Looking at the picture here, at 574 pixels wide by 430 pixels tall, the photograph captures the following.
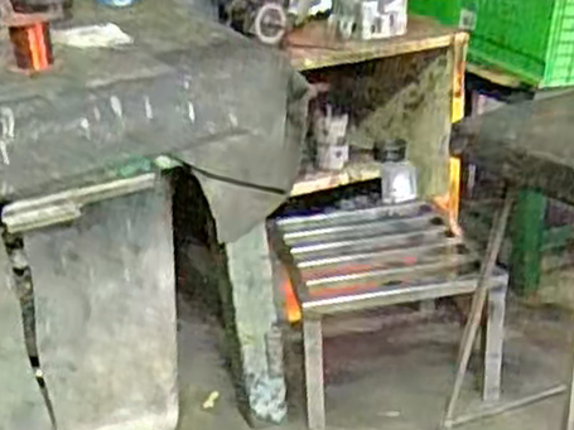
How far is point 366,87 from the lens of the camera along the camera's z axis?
5.964ft

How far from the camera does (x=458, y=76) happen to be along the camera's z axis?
1.614 m

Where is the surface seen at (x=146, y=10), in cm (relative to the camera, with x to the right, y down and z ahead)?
(-24.3, -34.7, 162.3)

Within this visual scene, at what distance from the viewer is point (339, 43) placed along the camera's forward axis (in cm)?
161.3

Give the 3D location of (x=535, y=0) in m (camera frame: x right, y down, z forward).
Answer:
(0.408, -0.348, 1.594)

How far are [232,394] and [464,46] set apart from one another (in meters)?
0.724

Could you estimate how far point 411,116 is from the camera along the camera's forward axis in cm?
186.5

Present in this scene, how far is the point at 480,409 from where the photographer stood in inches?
56.09

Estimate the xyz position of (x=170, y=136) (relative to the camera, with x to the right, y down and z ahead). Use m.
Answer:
(-0.146, -0.096, 1.164)

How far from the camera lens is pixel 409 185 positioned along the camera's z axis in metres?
1.806

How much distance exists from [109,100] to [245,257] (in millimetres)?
287

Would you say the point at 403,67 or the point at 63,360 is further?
the point at 403,67

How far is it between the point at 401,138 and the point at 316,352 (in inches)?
25.54

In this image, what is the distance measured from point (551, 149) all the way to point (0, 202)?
638 mm

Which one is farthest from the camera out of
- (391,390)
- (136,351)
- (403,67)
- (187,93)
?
(403,67)

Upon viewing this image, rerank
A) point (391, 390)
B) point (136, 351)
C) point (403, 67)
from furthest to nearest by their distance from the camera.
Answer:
point (403, 67) > point (391, 390) > point (136, 351)

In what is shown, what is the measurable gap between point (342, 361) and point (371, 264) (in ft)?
0.726

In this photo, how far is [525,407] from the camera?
4.483 ft

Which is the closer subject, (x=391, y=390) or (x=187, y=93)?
(x=187, y=93)

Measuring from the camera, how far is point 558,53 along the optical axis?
157.6cm

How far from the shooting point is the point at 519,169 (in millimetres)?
1046

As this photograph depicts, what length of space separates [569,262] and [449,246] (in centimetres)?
34.5
